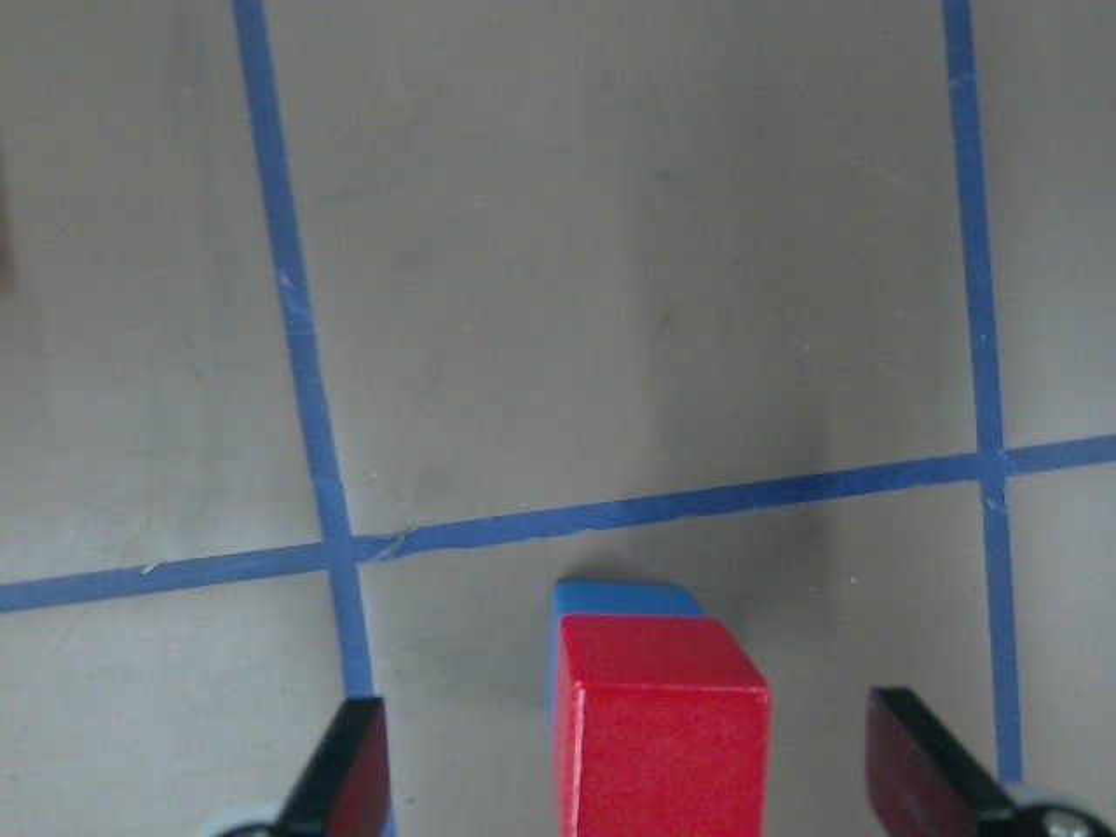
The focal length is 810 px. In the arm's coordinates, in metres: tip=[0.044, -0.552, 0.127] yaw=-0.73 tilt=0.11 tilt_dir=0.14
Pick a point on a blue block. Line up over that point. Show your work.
Blue block: at (619, 600)
Spot straight below the gripper: (571, 572)
Error right in the picture ~ 0.015 m
Error up in the picture ~ -0.007 m
Picture right, in the arm's axes = (cos(yaw), sin(yaw)) = (cos(-0.73), sin(-0.73)) = (0.745, -0.667)
Picture up, in the arm's axes = (-sin(yaw), cos(yaw)) = (0.667, 0.745)
Move = error right * picture right + error up * picture up = 0.015 * (0.745, -0.667) + (-0.007) * (0.667, 0.745) = (0.007, -0.015) m
Target = tip + move = (0.044, -0.552) + (0.007, -0.015) = (0.051, -0.567) m
Distance to move = sqrt(0.007**2 + (-0.015)**2) = 0.017 m
Already lined up (within 0.02 m)? 0.017 < 0.02, so yes
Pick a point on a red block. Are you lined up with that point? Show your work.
Red block: at (660, 722)
Spot straight below the gripper: (571, 572)
Error right in the picture ~ 0.014 m
Error up in the picture ~ -0.017 m
Picture right, in the arm's axes = (cos(yaw), sin(yaw)) = (cos(-0.73), sin(-0.73)) = (0.745, -0.667)
Picture up, in the arm's axes = (-sin(yaw), cos(yaw)) = (0.667, 0.745)
Move = error right * picture right + error up * picture up = 0.014 * (0.745, -0.667) + (-0.017) * (0.667, 0.745) = (-0.001, -0.022) m
Target = tip + move = (0.044, -0.552) + (-0.001, -0.022) = (0.043, -0.574) m
Distance to move = sqrt((-0.001)**2 + (-0.022)**2) = 0.022 m
Lined up (within 0.02 m)? 0.022 >= 0.02, so no
